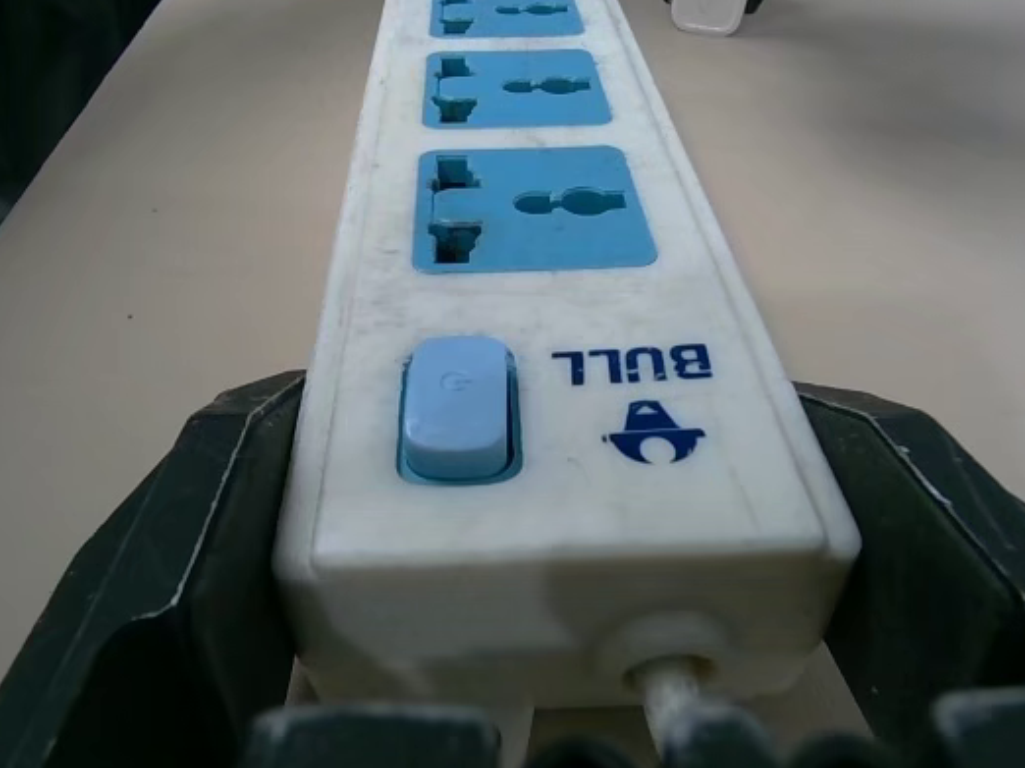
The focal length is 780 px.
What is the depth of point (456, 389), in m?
0.076
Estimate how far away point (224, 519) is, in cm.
6.3
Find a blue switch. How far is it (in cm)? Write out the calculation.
Position in the image: (456, 401)
Opposite edges: (403, 409), (511, 409)
Apparent span = 511 - 403 = 108 px
Real span ~ 1.0 cm
Distance from the camera = focal length * real span / apparent span = 780 * 1.0 / 108 = 7.2 cm
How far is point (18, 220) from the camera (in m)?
0.163
